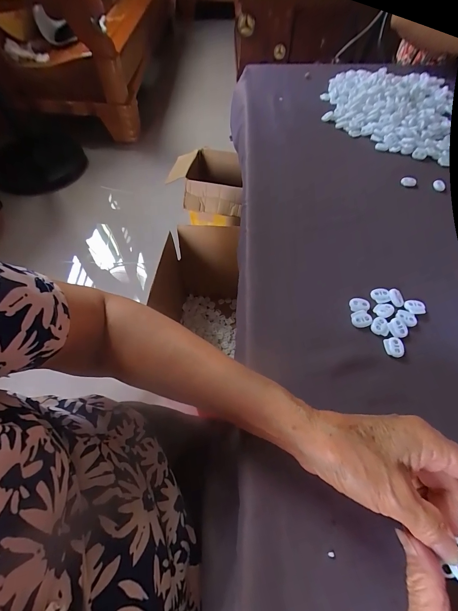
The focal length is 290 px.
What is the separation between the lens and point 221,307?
0.964 metres

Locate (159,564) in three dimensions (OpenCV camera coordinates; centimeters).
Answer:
(-5.6, 20.7, 23.2)

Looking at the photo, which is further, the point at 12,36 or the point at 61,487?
the point at 12,36

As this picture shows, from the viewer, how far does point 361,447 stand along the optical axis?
18.9 centimetres

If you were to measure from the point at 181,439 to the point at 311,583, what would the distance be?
0.693 ft

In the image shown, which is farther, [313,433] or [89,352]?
[89,352]

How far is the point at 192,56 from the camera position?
1.856m

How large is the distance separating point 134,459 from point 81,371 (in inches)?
4.08

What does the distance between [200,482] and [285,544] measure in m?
0.155

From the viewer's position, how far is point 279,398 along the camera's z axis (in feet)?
0.717

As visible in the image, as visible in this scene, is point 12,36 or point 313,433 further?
point 12,36

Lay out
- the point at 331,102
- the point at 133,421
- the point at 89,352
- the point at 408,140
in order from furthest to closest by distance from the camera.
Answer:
the point at 331,102
the point at 408,140
the point at 133,421
the point at 89,352

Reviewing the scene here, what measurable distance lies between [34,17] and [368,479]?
1761 millimetres

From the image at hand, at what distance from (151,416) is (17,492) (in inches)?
9.14

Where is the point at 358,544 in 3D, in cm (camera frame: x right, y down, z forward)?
(9.9, 18.3, 22.2)

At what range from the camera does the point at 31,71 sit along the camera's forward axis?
1220 mm

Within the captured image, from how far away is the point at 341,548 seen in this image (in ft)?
0.728

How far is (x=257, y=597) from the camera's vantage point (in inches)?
8.33

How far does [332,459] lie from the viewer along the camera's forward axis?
0.190 m

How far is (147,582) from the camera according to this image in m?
0.217

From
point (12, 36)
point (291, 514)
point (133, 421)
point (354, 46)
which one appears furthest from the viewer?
point (354, 46)

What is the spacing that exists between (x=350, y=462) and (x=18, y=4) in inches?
66.95

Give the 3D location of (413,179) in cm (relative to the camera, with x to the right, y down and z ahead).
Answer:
(29.9, -20.3, 47.0)
